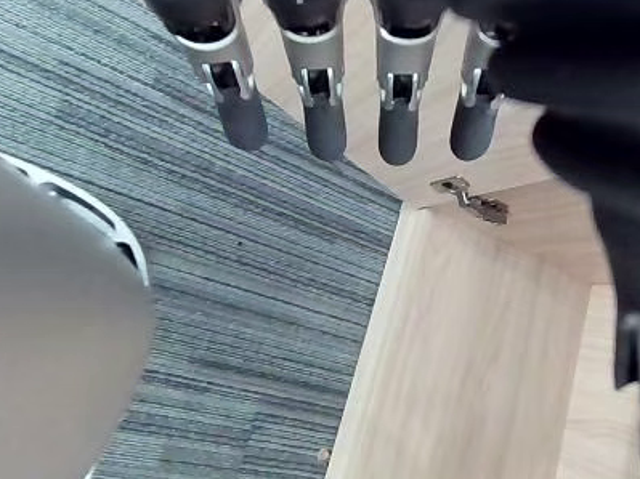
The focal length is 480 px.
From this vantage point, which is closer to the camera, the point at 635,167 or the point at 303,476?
the point at 635,167

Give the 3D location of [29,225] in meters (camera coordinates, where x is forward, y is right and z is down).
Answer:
(0.127, -0.068, -0.004)

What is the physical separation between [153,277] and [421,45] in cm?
51.9

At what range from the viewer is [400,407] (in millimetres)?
622

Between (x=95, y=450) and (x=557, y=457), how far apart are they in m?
0.75

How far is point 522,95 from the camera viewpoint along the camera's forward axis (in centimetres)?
5.8

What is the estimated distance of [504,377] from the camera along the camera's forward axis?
0.68 meters

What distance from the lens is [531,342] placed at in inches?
27.46

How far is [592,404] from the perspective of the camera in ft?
2.25

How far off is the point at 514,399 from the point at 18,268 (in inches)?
27.52

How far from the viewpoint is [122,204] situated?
58.2 centimetres

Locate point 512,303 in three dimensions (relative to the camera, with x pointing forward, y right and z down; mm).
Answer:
(687, 285, 95)

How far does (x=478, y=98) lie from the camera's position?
4.55 inches

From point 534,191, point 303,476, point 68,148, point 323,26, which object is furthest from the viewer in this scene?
point 303,476

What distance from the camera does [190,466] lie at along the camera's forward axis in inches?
23.13

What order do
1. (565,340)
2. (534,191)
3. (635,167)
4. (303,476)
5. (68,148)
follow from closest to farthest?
(635,167)
(534,191)
(68,148)
(303,476)
(565,340)

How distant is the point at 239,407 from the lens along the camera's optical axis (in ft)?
2.00

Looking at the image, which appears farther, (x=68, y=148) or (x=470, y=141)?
(x=68, y=148)

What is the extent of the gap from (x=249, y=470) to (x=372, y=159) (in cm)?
40.9

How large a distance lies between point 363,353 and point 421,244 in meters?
0.17

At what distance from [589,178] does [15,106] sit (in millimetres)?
619

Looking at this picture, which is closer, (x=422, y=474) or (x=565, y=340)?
(x=422, y=474)

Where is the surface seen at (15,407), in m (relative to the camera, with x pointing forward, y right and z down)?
(0.116, -0.065, 0.036)
